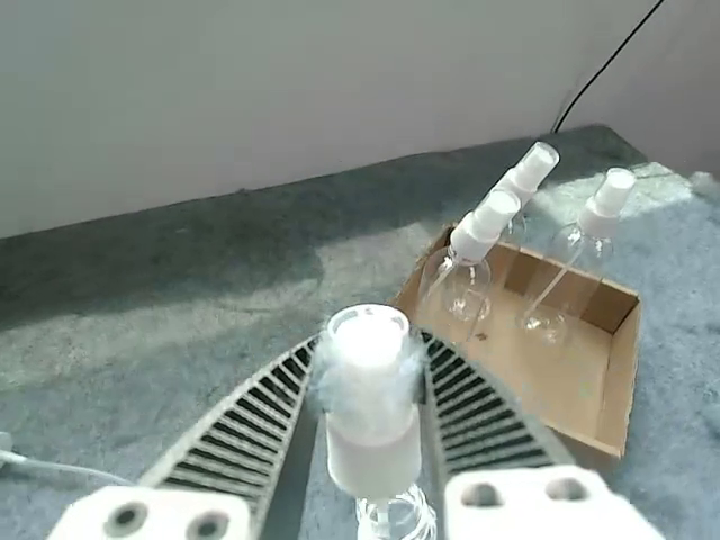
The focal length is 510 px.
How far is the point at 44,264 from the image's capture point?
1.323 ft

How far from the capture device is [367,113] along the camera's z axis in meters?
0.495

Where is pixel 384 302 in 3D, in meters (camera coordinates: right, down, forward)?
(0.020, 0.028, 0.419)

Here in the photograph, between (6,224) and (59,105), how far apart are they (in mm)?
107

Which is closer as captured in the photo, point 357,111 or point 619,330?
point 619,330

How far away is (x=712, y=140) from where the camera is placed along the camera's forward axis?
86.5 cm

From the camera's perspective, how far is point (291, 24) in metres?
0.403

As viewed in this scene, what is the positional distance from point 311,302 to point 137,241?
16.1 centimetres

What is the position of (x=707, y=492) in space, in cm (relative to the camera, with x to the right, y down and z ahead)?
(22.0, 14.2, 32.0)

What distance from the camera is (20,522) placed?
260 mm

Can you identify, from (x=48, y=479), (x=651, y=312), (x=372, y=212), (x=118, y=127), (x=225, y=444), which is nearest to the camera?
(x=225, y=444)

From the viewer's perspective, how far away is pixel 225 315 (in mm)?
386

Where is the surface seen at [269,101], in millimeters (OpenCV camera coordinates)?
(-78, -143, 438)

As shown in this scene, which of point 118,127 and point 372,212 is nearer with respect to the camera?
point 118,127

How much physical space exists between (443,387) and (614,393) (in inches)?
11.71

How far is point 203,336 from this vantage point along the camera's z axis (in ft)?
1.210

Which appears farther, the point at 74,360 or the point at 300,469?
the point at 74,360

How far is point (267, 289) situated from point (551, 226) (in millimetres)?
309

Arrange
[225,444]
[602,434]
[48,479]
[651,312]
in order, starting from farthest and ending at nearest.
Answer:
[651,312] > [602,434] > [48,479] > [225,444]

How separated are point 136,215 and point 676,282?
1.660ft

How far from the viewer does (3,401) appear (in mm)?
312

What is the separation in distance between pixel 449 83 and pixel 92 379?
16.42 inches

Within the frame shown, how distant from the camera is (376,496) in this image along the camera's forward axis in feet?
0.419
